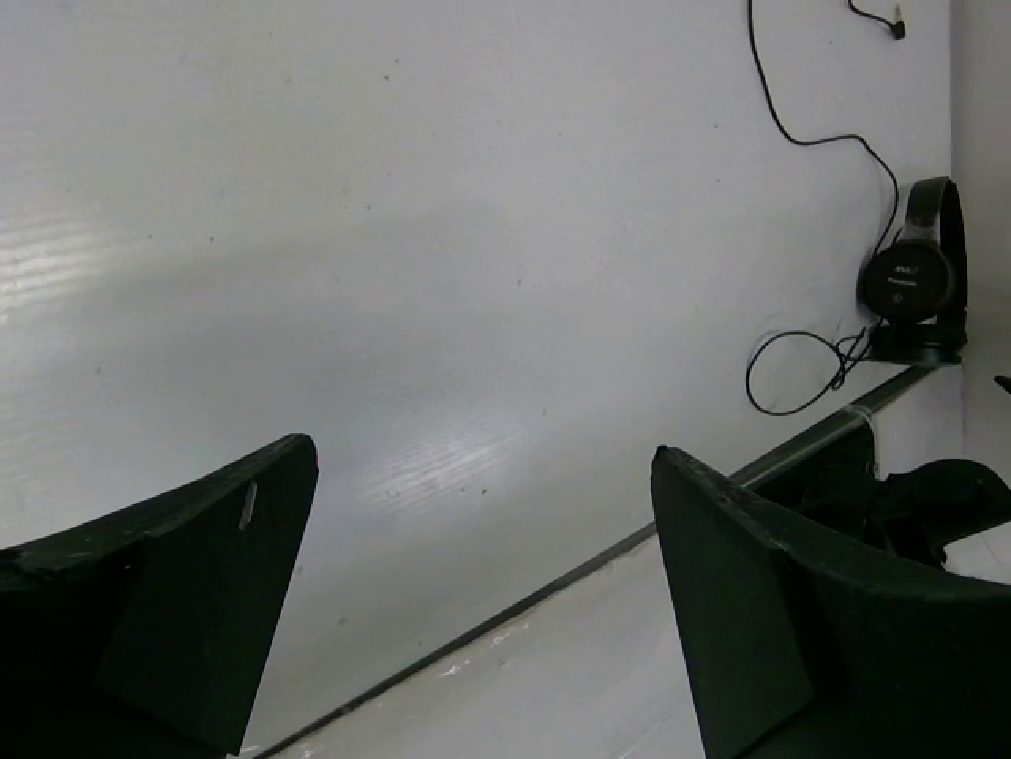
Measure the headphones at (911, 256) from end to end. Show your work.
Physical size ~ 14.9 cm
Endpoints: (910, 192), (915, 365)
Apparent size = sqrt((915 - 910)**2 + (365 - 192)**2) = 173 px
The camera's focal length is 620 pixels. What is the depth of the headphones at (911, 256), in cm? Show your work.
Depth = focal length * physical size / apparent size = 620 * 14.9 / 173 = 53.4 cm
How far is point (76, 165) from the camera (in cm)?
23.7
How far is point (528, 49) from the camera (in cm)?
34.0
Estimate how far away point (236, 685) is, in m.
0.111
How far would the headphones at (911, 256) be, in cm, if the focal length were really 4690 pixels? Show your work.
Depth = focal length * physical size / apparent size = 4690 * 14.9 / 173 = 403.9 cm
